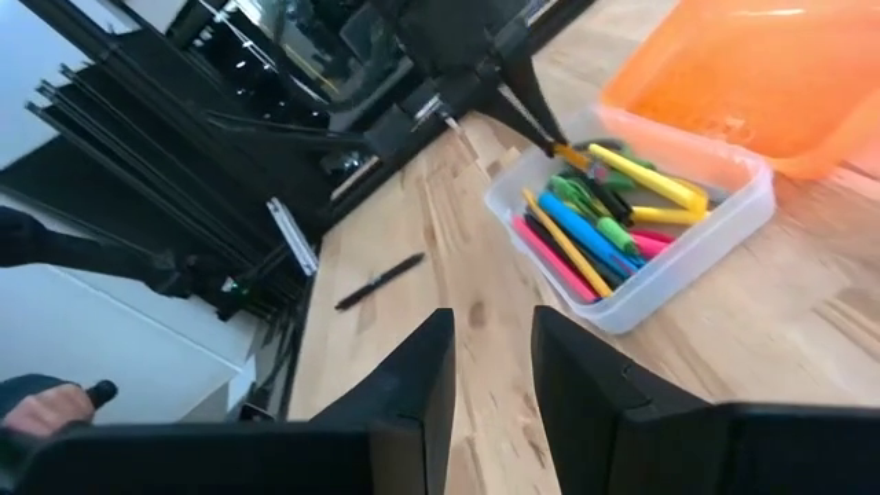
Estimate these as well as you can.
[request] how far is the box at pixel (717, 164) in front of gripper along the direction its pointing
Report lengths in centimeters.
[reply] 18.0 cm more.
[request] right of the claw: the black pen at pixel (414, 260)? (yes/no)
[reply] no
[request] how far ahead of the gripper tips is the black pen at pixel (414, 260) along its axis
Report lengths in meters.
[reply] 0.378 m.
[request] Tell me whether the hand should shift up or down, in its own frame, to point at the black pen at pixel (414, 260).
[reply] Go down.
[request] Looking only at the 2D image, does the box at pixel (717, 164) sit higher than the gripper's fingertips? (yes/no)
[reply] Yes.
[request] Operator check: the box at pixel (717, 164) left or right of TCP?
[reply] Going by the photo, right.
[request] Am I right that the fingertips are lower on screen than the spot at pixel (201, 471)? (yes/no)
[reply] No.
